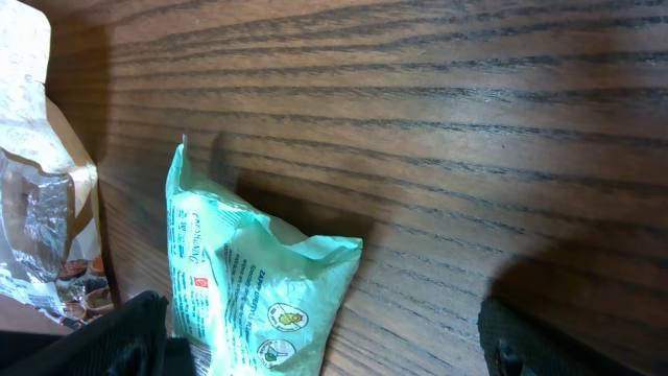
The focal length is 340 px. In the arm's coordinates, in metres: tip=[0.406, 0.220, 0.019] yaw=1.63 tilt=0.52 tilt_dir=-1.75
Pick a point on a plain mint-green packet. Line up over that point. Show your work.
Plain mint-green packet: at (261, 277)
Where the gripper would land: (341, 298)
Offset right in the picture ≈ -0.022 m
Offset up in the picture ≈ 0.005 m
Picture right, in the arm's axes = (cos(yaw), sin(yaw)) = (cos(1.63), sin(1.63)) = (-0.059, 0.998)
Picture up, in the arm's axes = (-sin(yaw), cos(yaw)) = (-0.998, -0.059)
Move = offset right · picture right + offset up · picture up = -0.022 · (-0.059, 0.998) + 0.005 · (-0.998, -0.059) = (-0.004, -0.022) m
New position = tip + move = (0.406, 0.220) + (-0.004, -0.022) = (0.402, 0.198) m
Length of the move = √((-0.004)² + (-0.022)²) = 0.022 m
Already lined up (within 0.02 m)? 0.022 ≥ 0.02, so no
